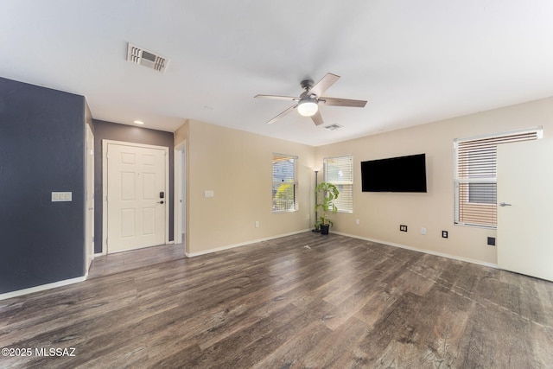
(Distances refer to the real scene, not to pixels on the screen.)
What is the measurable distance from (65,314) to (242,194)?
2918 mm

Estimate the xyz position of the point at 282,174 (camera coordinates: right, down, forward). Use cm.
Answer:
(17, -25, 520)

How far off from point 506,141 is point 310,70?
3357 mm

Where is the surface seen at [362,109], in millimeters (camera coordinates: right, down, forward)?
(1314, -1149, 3078)

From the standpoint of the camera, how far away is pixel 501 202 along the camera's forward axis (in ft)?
9.82

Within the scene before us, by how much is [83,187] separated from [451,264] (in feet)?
18.1

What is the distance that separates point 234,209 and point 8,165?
2.98 meters

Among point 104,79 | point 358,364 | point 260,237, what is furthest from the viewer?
point 260,237

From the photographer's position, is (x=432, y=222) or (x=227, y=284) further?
(x=432, y=222)

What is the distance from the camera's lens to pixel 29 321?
1.87m

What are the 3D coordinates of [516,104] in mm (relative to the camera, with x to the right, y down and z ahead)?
(3491, -1158, 2934)

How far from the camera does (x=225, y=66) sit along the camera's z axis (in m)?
2.02

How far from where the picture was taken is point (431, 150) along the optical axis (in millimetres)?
3732

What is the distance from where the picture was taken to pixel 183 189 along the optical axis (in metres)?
4.66

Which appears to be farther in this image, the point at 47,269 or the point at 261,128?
the point at 261,128

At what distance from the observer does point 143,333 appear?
1734mm

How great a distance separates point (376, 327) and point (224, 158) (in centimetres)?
348

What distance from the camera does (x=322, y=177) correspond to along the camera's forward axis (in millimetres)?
5691

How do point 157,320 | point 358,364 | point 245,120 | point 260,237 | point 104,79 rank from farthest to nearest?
1. point 260,237
2. point 245,120
3. point 104,79
4. point 157,320
5. point 358,364

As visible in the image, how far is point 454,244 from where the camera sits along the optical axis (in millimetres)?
3490

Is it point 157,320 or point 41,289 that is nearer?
point 157,320

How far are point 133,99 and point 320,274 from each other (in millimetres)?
3586

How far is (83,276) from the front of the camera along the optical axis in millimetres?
2668
